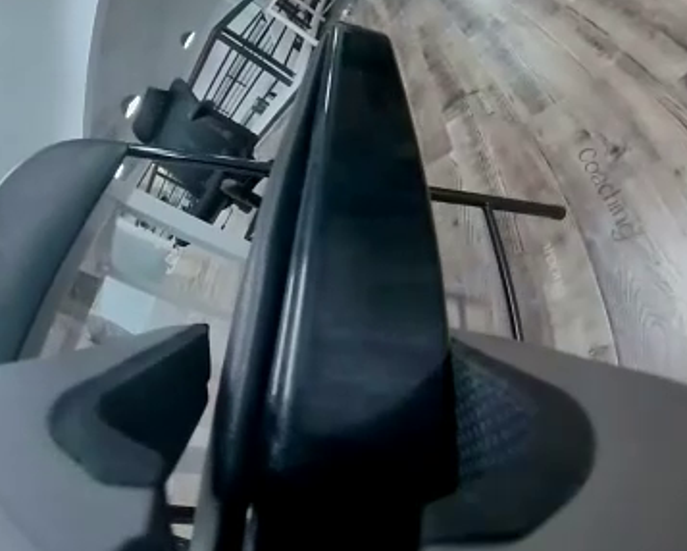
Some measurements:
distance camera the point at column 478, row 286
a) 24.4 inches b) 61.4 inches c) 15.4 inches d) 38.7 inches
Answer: a) 24.4 inches
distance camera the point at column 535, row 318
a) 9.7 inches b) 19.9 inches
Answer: b) 19.9 inches
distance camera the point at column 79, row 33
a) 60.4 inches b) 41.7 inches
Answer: a) 60.4 inches
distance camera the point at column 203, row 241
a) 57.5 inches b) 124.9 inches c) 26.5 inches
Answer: c) 26.5 inches
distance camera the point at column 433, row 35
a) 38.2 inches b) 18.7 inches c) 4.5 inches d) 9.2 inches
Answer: a) 38.2 inches
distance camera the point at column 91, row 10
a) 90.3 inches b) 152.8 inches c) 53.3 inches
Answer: c) 53.3 inches
